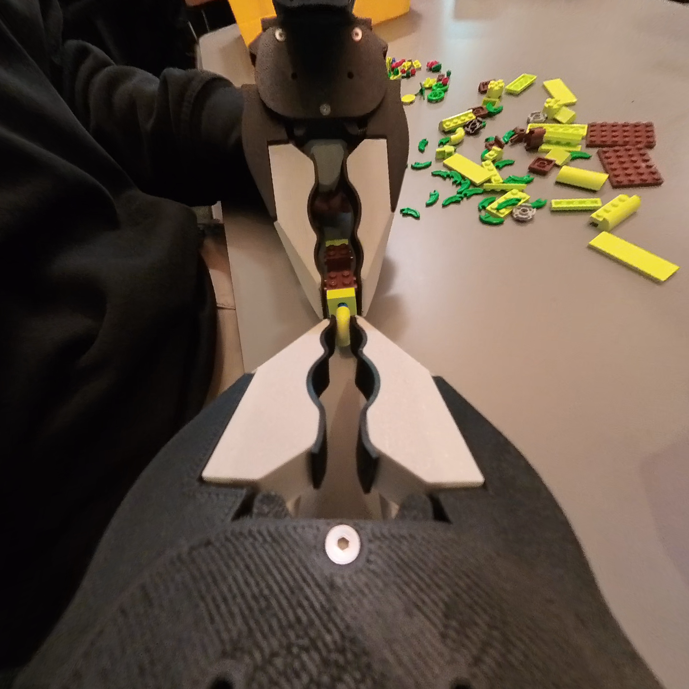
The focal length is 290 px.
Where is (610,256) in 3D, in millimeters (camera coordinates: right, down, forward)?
(184, -61, 200)

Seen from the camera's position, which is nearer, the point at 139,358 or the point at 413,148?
the point at 139,358

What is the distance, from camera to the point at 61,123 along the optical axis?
0.21 m

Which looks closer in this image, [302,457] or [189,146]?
[302,457]

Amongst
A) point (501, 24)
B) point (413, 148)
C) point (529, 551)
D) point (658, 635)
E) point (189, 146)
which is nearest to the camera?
point (529, 551)

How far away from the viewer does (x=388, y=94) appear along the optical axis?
0.538 feet

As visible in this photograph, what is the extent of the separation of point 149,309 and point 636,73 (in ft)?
1.64

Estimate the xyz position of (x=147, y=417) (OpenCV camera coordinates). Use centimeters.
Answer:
(-12.9, 4.8, 18.9)

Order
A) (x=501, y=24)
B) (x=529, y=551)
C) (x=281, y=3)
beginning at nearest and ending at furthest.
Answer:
(x=529, y=551), (x=281, y=3), (x=501, y=24)

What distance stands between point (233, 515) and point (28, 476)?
0.17 meters

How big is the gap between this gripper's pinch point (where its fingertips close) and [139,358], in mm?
130

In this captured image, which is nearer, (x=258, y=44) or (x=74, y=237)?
(x=258, y=44)

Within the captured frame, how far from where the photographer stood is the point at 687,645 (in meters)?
0.11

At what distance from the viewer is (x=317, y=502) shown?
15.9cm

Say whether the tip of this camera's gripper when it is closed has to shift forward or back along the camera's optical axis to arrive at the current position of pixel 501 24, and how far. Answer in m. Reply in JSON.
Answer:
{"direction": "forward", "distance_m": 0.243}

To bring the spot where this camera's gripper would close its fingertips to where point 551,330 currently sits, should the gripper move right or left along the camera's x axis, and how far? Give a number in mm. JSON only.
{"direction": "right", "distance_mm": 131}

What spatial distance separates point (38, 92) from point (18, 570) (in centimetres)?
30.6

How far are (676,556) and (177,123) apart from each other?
0.42 meters

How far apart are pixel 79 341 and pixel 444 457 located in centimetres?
19.8

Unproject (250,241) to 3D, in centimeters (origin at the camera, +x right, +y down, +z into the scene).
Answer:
(-8.8, -9.7, 27.1)

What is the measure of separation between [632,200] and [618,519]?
0.21 metres

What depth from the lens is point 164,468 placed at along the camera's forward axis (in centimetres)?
6.6

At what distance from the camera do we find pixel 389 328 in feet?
0.67

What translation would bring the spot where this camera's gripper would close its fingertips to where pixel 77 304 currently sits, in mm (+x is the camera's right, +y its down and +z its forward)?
(-156, -9, 16)

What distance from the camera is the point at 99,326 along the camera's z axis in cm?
17.2

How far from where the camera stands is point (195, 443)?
72 mm

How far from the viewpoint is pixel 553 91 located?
0.973ft
